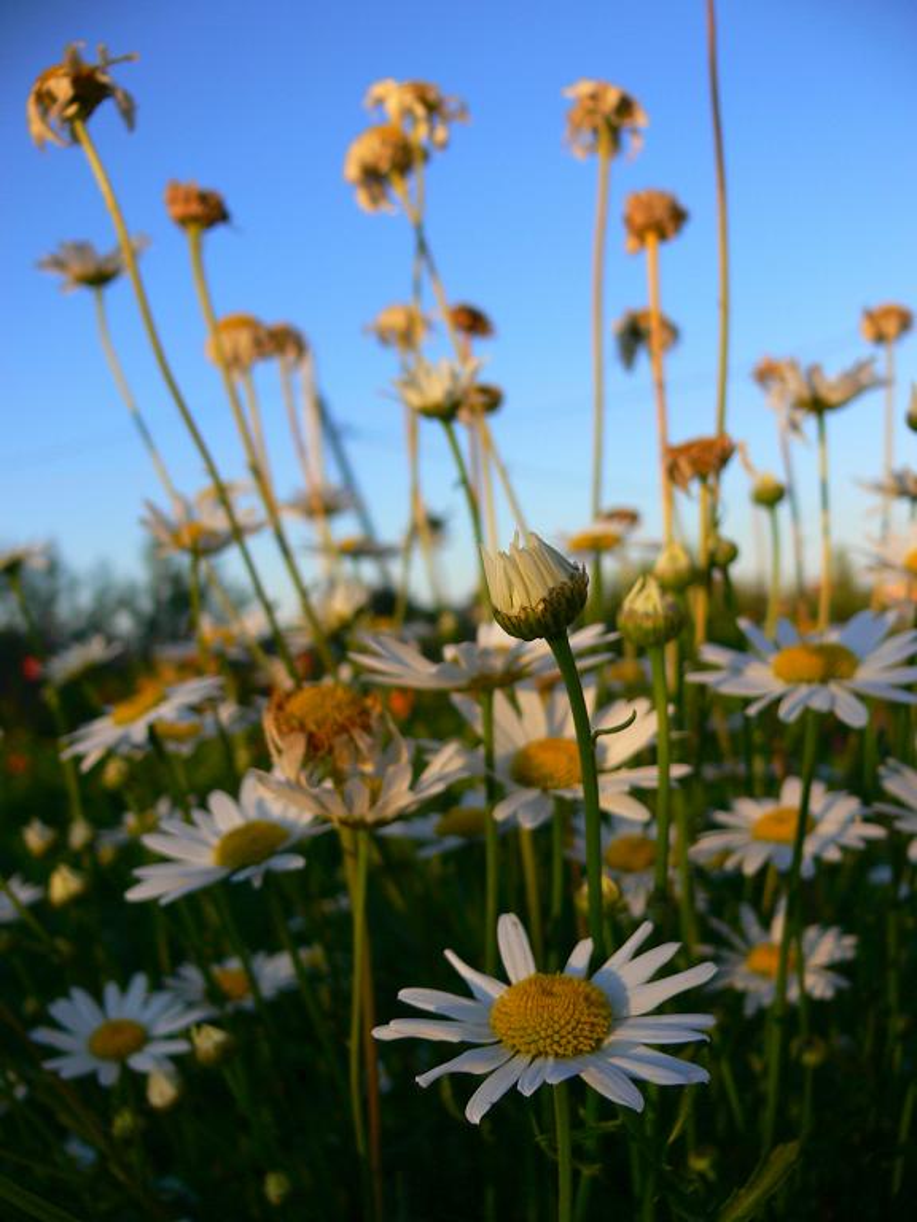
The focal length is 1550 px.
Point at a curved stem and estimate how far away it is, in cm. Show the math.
Pixel: (171, 382)
Endpoints: (75, 120), (295, 678)
Size in the image = √((295 - 75)² + (678 - 120)²) = 600 px
Real size ≈ 12.8 cm
Depth = focal length × real size / size in the image = 1550 × 12.8 / 600 = 33.1 cm
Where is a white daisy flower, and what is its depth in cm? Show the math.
Pixel: (561, 1022)
Endpoints: (373, 1031), (710, 1015)
Size in the image = √((710 - 373)² + (1031 - 1015)²) = 337 px
Real size ≈ 4.9 cm
Depth = focal length × real size / size in the image = 1550 × 4.9 / 337 = 22.5 cm
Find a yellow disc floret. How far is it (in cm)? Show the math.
Pixel: (551, 1015)
Endpoints: (491, 1017), (610, 1015)
Size in the image = √((610 - 491)² + (1017 - 1015)²) = 119 px
Real size ≈ 1.7 cm
Depth = focal length × real size / size in the image = 1550 × 1.7 / 119 = 22.1 cm
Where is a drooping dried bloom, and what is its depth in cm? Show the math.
Pixel: (74, 96)
Endpoints: (29, 126), (134, 54)
Size in the image = √((134 - 29)² + (126 - 54)²) = 127 px
Real size ≈ 2.8 cm
Depth = focal length × real size / size in the image = 1550 × 2.8 / 127 = 34.2 cm
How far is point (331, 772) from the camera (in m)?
0.257
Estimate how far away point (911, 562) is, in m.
0.374
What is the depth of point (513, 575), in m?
0.220
